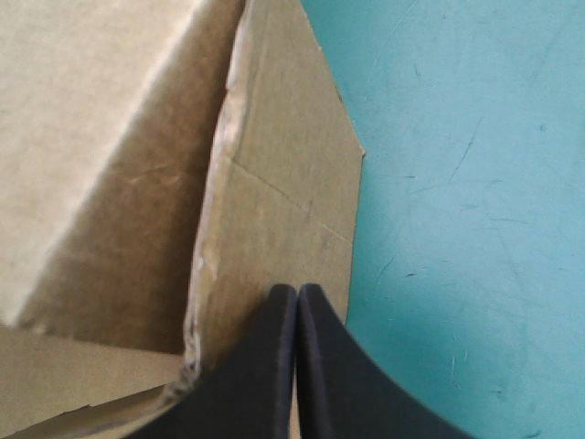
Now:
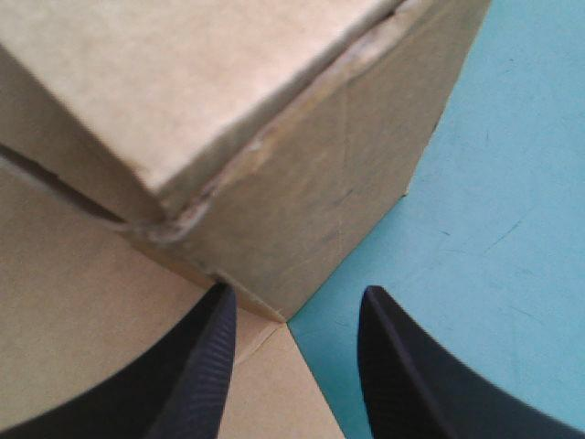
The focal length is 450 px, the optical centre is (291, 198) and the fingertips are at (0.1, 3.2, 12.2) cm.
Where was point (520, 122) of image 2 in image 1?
[441, 43]
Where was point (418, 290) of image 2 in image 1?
[404, 237]
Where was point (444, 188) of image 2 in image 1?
[394, 136]
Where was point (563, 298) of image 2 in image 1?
[536, 191]
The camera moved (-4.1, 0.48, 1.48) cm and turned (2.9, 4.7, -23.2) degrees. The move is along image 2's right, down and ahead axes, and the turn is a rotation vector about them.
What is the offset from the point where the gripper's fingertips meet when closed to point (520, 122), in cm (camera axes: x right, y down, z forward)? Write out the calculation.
Match in image 1: (441, 43)
Lens distortion: small
With the camera's turn undone = (441, 43) rotated by (-2.9, -4.7, 23.2) degrees = (442, 132)
Disparity in x = 442 - 520 = -78 px
Pixels from centre = 442 - 291 = 151 px
Depth = (focal length * move right - pixels from centre * move ahead) / disparity = (450 * (-4.1) - 151 * 1.48) / (-78) = (-1845 - 223.48) / (-78) = -2068.48 / (-78) = 26.5 cm
Right of the camera = (x - centre x) * depth / focal length = (520 - 291) * 26.5 / 450 = 13.5 cm
Down from the camera = (y - centre y) * depth / focal length = (122 - 198) * 26.5 / 450 = -4.5 cm
Offset = (right, down, depth) - fingertips = (13.5, -4.5, 26.5) - (0.1, 3.2, 12.2) = (13.4, -7.7, 14.3) cm
Between the fingers? no
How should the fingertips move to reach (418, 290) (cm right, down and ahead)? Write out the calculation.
Match in image 1: (404, 237)
Lens distortion: small
With the camera's turn undone = (404, 237) rotated by (-2.9, -4.7, 23.2) degrees = (338, 293)
Disparity in x = 338 - 418 = -80 px
Pixels from centre = 338 - 291 = 47 px
Depth = (focal length * move right - pixels from centre * move ahead) / disparity = (450 * (-4.1) - 47 * 1.48) / (-80) = (-1845 - 69.56) / (-80) = -1914.56 / (-80) = 23.9 cm
Right of the camera = (x - centre x) * depth / focal length = (418 - 291) * 23.9 / 450 = 6.7 cm
Down from the camera = (y - centre y) * depth / focal length = (290 - 198) * 23.9 / 450 = 4.9 cm
Offset = (right, down, depth) - fingertips = (6.7, 4.9, 23.9) - (0.1, 3.2, 12.2) = (6.6, 1.7, 11.7) cm
Between the fingers? no
